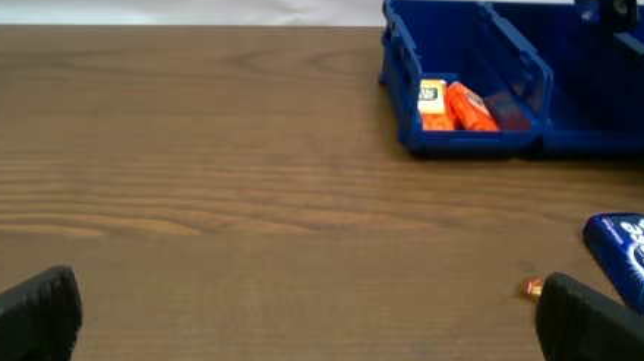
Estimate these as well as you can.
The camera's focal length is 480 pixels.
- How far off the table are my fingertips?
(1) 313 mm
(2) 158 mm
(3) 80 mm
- (2) 158 mm
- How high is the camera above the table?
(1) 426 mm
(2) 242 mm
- (2) 242 mm
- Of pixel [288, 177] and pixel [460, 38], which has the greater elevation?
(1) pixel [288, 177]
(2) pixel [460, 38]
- (2) pixel [460, 38]
